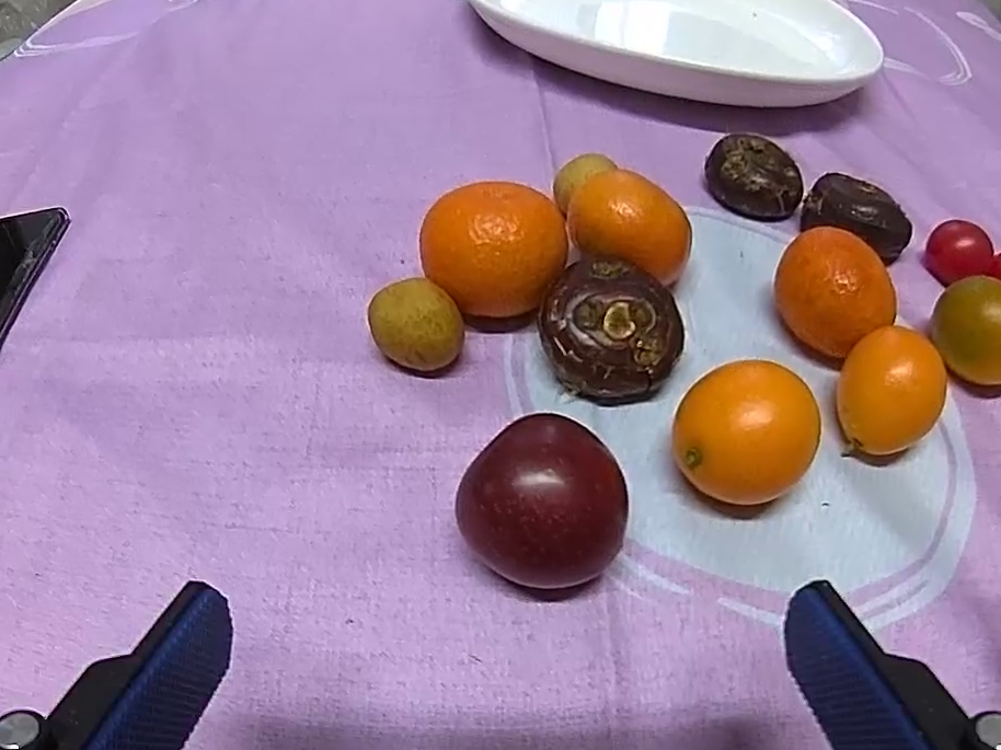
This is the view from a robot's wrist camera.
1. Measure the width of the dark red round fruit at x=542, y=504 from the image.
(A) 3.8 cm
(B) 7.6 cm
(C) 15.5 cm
(A) 3.8 cm
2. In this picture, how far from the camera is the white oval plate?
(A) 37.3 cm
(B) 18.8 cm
(A) 37.3 cm
